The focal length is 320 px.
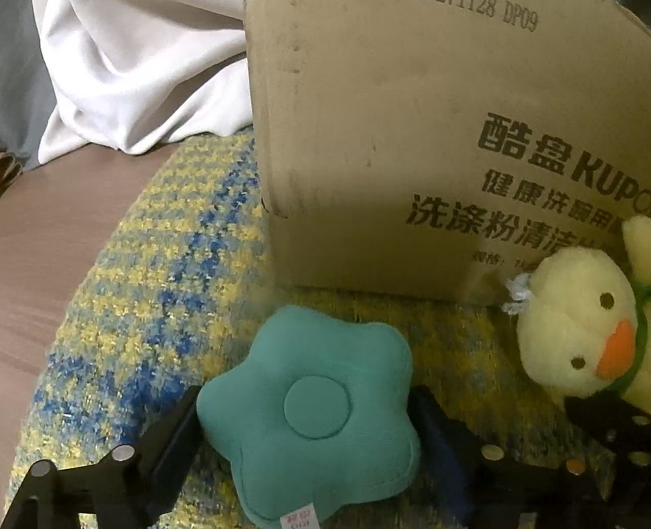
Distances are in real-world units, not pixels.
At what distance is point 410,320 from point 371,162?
3.04 inches

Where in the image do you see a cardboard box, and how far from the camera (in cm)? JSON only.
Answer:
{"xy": [439, 123], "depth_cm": 8.0}

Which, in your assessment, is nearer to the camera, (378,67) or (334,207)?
(378,67)

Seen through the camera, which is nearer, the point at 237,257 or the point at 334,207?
the point at 334,207

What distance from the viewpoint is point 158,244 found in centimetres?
17.1

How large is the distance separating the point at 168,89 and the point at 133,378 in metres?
0.25

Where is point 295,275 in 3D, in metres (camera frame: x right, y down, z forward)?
(-0.013, 0.005, 0.139)

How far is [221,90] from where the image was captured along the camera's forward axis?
259 mm

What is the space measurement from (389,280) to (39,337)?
198 millimetres

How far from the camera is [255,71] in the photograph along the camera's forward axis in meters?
0.07

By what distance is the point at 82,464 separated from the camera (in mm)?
84

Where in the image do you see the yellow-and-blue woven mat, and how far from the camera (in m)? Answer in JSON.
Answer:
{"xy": [147, 287], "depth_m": 0.148}

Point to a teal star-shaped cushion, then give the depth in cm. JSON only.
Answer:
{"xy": [311, 416], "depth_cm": 8.7}

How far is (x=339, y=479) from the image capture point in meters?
0.07

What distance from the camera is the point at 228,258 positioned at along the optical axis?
0.533 ft

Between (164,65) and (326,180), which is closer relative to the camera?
(326,180)

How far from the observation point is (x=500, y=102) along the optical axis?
0.07 m

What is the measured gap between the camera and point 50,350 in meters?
0.12

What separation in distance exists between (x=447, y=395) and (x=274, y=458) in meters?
0.08

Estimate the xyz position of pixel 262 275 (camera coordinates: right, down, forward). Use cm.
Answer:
(-3.1, 0.5, 15.5)
